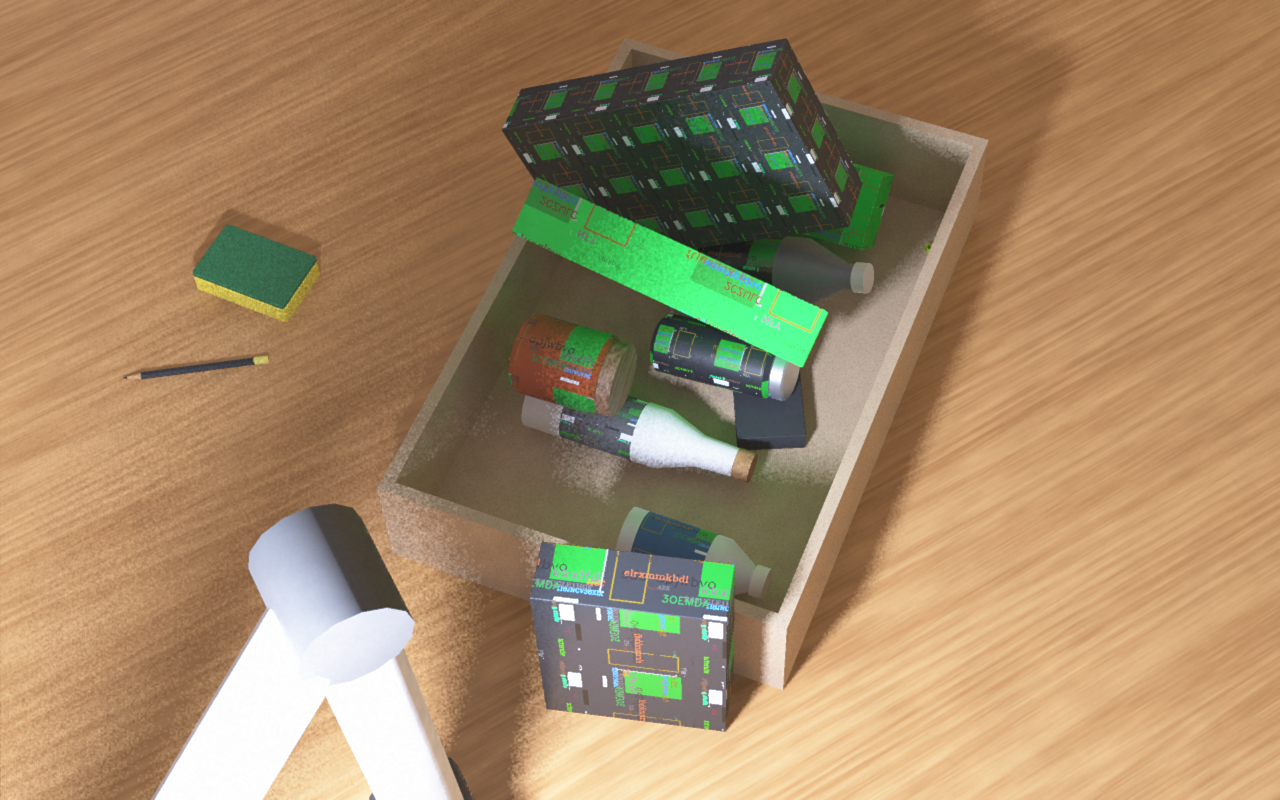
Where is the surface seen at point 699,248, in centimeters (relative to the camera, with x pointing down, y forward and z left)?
(-15.3, 217.3, -6.0)

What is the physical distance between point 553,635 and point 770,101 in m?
0.527

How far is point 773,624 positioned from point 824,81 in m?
0.757

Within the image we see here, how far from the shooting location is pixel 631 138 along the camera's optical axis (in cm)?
206.2

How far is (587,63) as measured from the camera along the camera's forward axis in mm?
2427

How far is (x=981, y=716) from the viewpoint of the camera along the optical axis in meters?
1.968

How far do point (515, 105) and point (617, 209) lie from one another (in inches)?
5.66

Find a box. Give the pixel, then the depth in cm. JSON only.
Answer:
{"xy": [669, 272], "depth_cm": 190.3}

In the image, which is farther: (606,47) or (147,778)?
(606,47)

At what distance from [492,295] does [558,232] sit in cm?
21.0

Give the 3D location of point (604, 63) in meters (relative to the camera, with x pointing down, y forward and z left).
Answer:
(-0.379, 2.426, 0.040)

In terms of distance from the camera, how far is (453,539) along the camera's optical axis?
200.4 cm

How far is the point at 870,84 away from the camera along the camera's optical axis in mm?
2398

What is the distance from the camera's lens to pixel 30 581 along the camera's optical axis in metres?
2.075

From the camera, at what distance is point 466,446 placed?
214.3 centimetres

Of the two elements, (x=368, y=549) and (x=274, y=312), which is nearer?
(x=368, y=549)

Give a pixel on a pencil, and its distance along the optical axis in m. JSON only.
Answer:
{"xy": [200, 368], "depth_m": 2.200}

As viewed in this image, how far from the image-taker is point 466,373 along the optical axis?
82.11 inches
